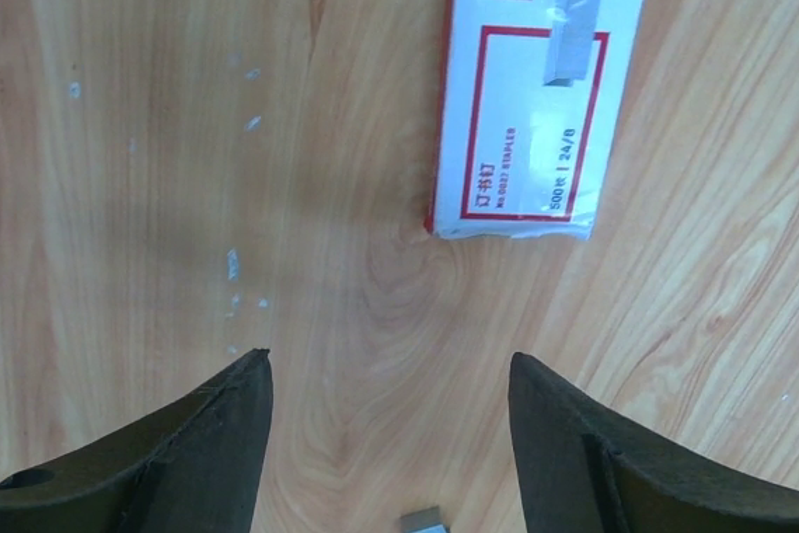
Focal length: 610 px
[request] What's the left-right separation from the fingertips to the staples?
[reply] Right 1.2 centimeters.
[request] How far is the fingertip position from the red-and-white box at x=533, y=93?
[1] 14.4 centimeters
[2] 7.1 centimeters
[reply] [2] 7.1 centimeters
[request] Depth estimate for the staples, please.
[1] 12.7 centimeters
[2] 7.9 centimeters
[3] 20.2 centimeters
[reply] [3] 20.2 centimeters
